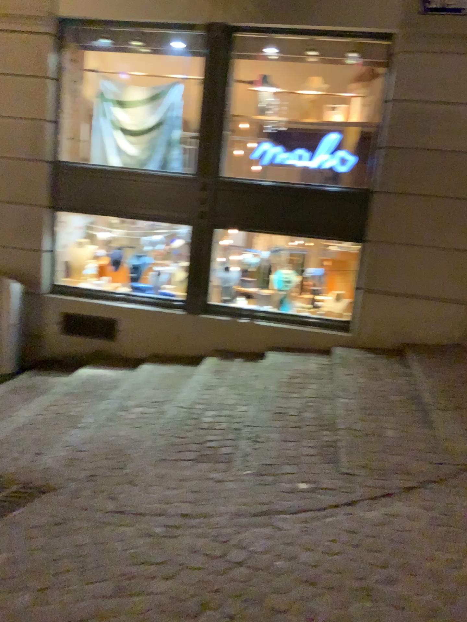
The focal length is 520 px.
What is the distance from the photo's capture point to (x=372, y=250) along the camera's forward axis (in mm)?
4996

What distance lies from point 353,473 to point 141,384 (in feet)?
7.66

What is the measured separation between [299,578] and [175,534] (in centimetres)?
63

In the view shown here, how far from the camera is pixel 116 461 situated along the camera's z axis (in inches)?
125

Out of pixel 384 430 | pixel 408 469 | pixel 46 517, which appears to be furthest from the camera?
pixel 384 430

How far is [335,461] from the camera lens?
3.02 meters

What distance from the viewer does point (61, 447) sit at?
341cm

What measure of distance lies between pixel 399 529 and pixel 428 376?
6.96 feet

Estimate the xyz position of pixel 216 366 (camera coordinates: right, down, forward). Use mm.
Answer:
(-155, 602, 4961)

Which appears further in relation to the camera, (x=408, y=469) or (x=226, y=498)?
(x=408, y=469)

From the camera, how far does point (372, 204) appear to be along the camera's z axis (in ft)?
16.3

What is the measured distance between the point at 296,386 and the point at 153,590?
2488 mm

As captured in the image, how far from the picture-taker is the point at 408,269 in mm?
4945

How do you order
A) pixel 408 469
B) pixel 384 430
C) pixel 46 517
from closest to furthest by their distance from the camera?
1. pixel 46 517
2. pixel 408 469
3. pixel 384 430

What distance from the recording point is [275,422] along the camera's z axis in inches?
143

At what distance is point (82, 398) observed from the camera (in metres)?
4.36

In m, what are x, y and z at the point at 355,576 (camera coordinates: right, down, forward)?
(0.48, 1.07, 2.04)

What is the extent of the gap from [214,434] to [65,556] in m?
1.41

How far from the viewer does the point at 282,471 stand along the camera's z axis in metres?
2.95

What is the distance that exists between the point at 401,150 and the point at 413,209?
0.56 m

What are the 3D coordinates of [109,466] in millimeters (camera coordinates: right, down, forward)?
(-740, 977, 3111)

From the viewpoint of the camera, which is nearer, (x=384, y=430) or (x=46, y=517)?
(x=46, y=517)
